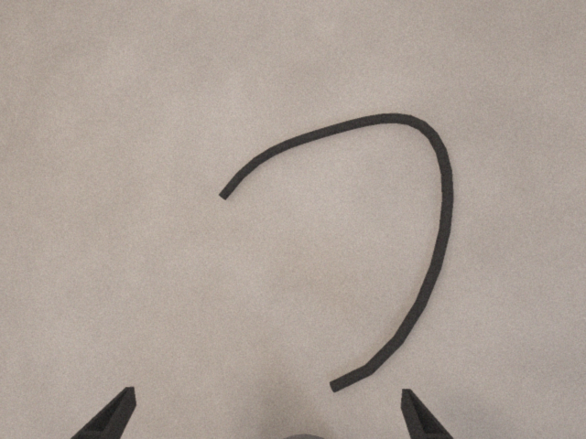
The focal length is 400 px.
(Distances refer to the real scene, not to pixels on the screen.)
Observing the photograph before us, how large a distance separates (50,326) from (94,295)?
0.137 feet

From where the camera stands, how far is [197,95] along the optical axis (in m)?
0.275

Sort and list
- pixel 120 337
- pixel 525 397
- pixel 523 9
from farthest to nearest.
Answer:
pixel 120 337 → pixel 523 9 → pixel 525 397

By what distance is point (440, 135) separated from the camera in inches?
8.54

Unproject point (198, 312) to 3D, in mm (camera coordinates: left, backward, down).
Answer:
(58, -243, 57)

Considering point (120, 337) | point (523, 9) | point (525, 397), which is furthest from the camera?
point (120, 337)

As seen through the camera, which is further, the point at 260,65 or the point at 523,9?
the point at 260,65

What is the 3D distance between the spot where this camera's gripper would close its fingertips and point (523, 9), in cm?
23.7

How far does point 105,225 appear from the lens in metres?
0.279

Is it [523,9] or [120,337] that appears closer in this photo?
[523,9]

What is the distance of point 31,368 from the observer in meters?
0.276

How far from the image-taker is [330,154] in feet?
0.772

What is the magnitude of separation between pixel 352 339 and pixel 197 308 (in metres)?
0.096

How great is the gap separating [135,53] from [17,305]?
0.207 metres

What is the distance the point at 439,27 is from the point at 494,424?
0.211m

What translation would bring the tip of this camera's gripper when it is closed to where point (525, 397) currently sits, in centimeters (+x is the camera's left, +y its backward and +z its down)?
(-11.6, -1.9, 0.9)

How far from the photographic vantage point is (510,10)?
21.8 centimetres

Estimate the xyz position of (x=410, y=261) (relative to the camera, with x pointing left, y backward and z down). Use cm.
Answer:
(-6.2, -20.9, 2.2)

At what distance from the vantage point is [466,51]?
221 mm

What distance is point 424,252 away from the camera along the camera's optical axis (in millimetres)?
208

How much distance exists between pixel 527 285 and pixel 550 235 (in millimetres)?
27

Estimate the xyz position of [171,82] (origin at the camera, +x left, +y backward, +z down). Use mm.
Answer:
(87, -285, -98)

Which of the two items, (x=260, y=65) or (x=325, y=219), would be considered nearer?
(x=325, y=219)

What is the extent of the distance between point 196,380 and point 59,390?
0.104m

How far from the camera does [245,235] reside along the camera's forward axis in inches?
9.56

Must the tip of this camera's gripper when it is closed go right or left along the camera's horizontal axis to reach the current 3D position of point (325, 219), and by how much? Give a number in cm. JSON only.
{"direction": "right", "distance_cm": 2.9}
